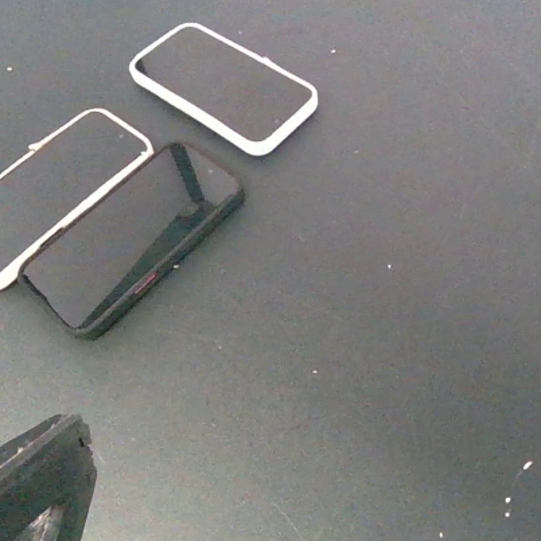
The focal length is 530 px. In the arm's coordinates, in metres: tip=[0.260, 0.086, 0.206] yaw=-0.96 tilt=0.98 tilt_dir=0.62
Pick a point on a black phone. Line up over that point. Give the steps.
Black phone: at (96, 268)
Spot straight below the gripper: (326, 520)
Gap right in the image ≈ -0.150 m
Gap up in the image ≈ 0.152 m
Image right, in the arm's axes = (cos(yaw), sin(yaw)) = (cos(-0.96), sin(-0.96)) = (0.574, -0.819)
Image up, in the arm's axes = (-sin(yaw), cos(yaw)) = (0.819, 0.574)
Move = gap right × image right + gap up × image up = -0.150 × (0.574, -0.819) + 0.152 × (0.819, 0.574) = (0.038, 0.210) m
Goal = tip + move = (0.260, 0.086) + (0.038, 0.210) = (0.298, 0.296) m
Length of the move = √(0.038² + 0.210²) = 0.213 m
Lined up to begin with (within 0.02 m)? 0.213 ≥ 0.02, so no
